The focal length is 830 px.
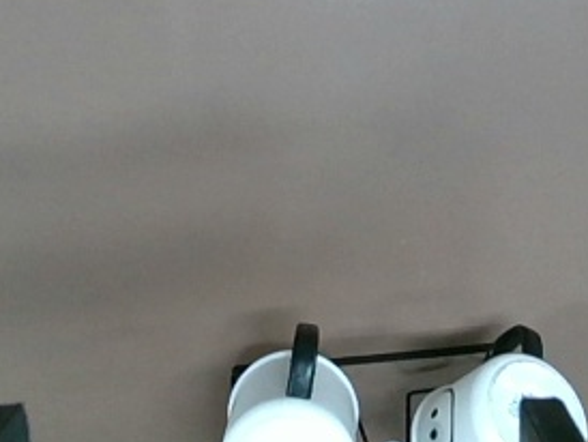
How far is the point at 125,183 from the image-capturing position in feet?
2.133

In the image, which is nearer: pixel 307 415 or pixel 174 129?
pixel 307 415

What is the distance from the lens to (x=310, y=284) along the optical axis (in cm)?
66.8

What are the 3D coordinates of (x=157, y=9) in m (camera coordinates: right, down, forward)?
(-0.102, -0.159, 0.613)

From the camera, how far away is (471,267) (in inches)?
26.02

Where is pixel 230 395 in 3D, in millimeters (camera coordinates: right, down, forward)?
(-45, 125, 626)

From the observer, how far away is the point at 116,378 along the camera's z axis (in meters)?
0.695

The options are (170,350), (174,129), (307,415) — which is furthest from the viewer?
(170,350)

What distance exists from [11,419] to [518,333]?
527mm

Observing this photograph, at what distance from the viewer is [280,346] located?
2.242 ft

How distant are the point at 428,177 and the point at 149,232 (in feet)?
0.726

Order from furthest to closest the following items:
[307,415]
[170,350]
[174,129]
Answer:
[170,350]
[174,129]
[307,415]

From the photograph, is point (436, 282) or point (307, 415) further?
point (436, 282)

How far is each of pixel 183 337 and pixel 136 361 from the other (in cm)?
4.3

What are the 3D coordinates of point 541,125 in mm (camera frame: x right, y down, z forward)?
(191, -74, 629)

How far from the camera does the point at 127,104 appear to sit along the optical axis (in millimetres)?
633

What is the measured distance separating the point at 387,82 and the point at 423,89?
0.028 metres

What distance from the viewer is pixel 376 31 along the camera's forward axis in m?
0.612

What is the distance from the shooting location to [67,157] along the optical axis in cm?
64.6

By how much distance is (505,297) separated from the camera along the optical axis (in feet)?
2.189

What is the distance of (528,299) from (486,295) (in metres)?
0.035

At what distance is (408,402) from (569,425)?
56.4 cm
